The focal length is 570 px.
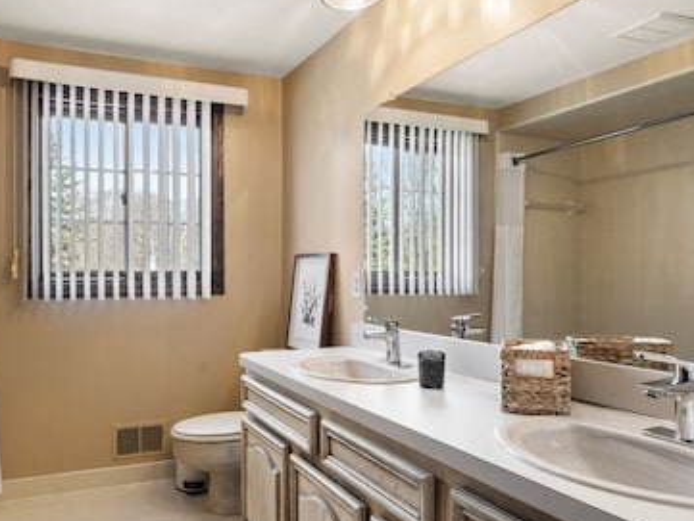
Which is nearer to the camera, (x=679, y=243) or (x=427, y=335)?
(x=679, y=243)

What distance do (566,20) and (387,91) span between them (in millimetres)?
874

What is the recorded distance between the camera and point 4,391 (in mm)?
2716

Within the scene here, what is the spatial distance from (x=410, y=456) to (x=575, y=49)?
123 centimetres

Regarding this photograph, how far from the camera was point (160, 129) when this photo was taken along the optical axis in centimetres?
302

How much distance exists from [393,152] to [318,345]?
103 cm

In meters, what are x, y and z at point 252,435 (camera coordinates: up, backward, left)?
(-0.69, -2.20, 0.38)

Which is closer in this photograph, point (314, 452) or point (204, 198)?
point (314, 452)

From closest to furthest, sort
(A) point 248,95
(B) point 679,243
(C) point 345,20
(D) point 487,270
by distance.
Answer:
1. (B) point 679,243
2. (D) point 487,270
3. (C) point 345,20
4. (A) point 248,95

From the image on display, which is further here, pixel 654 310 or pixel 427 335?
pixel 427 335

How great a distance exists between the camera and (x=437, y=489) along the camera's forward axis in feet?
4.08

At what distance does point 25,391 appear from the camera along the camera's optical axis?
2.76 meters

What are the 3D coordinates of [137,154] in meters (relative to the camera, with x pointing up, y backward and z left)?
(0.58, -2.98, 1.15)

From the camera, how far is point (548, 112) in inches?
72.1

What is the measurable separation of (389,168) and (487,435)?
145cm

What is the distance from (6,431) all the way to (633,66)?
121 inches

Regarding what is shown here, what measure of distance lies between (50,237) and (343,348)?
1.59 m

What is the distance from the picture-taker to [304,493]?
1.79 m

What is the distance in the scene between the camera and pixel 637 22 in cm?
156

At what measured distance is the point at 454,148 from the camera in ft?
7.24

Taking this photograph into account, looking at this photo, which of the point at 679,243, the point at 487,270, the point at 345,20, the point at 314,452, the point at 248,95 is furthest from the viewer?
the point at 248,95

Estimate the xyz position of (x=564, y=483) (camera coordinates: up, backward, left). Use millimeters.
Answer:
(-365, -976, -348)

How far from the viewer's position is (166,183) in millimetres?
3052
